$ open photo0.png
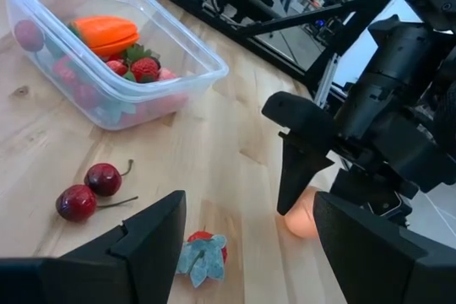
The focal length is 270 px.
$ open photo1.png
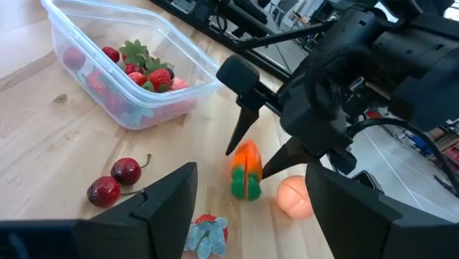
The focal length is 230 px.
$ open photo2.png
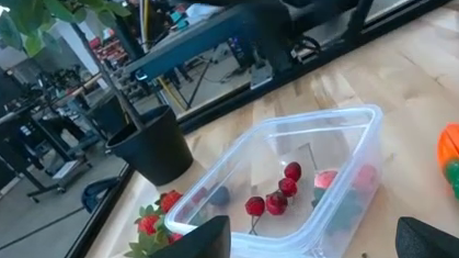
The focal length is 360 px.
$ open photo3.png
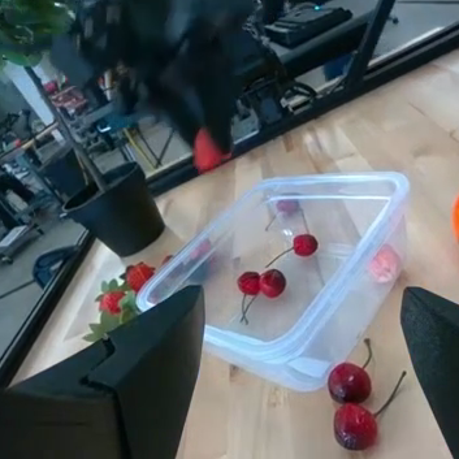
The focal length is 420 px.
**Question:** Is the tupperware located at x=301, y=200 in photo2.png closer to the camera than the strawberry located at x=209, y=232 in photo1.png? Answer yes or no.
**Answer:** no

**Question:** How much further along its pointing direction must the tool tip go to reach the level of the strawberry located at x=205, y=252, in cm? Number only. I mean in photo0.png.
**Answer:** 6.4

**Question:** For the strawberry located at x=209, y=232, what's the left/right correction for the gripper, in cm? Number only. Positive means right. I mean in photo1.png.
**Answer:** -3.0

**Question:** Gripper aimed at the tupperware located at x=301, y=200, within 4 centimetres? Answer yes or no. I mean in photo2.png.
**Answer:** no

